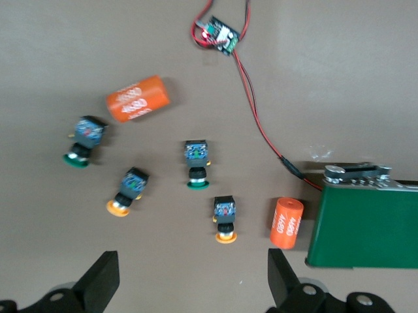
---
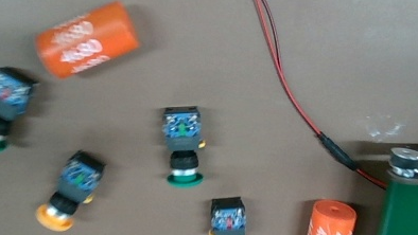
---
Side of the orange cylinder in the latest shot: left.
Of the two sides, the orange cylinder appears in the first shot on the left.
